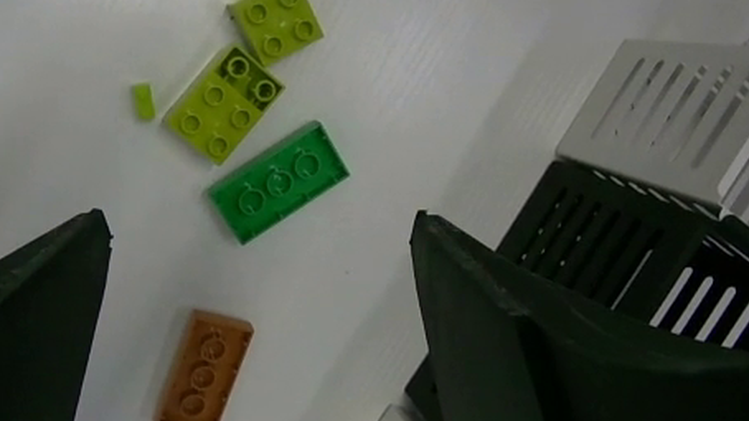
Q: relative to the yellow-green lego at pixel (226, 99), is the green brick at pixel (301, 169) down or up in the photo
A: down
Q: Do the jaws appear to the right of the green brick at pixel (301, 169)?
A: no
Q: Would the yellow-green lego at pixel (226, 99) have to shift to the right or to the left to be centred horizontally in the shot?
A: right
